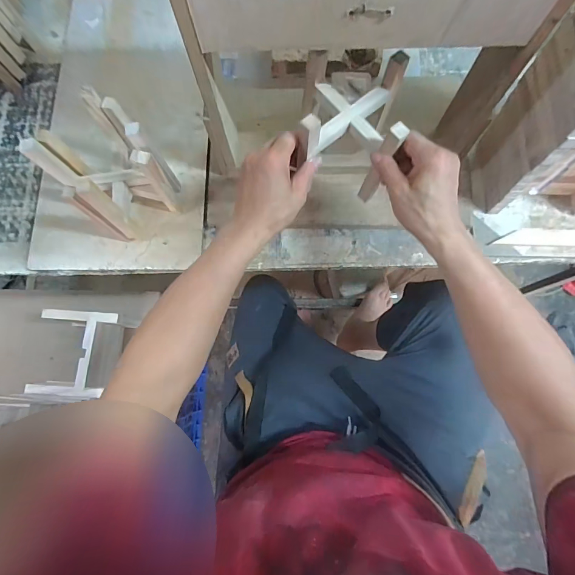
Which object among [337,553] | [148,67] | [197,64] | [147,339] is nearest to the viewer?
[337,553]

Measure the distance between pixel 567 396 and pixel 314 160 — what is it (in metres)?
0.373

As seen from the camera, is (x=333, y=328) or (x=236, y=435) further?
(x=333, y=328)

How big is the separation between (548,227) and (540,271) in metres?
0.767

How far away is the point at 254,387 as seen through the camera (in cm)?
56.3

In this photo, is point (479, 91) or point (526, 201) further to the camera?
point (526, 201)

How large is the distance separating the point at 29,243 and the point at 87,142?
0.752ft

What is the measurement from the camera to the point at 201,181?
619 millimetres

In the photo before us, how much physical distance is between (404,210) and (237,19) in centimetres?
26.5

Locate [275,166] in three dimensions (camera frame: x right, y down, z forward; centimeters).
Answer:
(-1.4, -13.8, 39.0)

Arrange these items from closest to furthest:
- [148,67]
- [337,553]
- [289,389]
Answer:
[337,553], [289,389], [148,67]

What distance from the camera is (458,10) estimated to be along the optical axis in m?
0.332

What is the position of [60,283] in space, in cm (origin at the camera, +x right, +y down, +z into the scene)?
(-84.6, -1.4, 126.5)

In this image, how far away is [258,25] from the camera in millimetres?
352

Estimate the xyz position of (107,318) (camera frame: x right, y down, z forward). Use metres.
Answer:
(-0.368, 0.063, 0.693)

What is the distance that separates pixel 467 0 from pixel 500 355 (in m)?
0.349

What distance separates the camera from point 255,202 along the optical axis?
40.0 centimetres

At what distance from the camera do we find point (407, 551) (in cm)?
23.1

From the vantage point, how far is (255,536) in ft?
0.799

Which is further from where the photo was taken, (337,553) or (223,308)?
(223,308)

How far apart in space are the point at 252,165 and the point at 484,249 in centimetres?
42.9

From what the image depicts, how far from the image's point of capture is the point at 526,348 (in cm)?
35.2

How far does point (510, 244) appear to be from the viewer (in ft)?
1.894
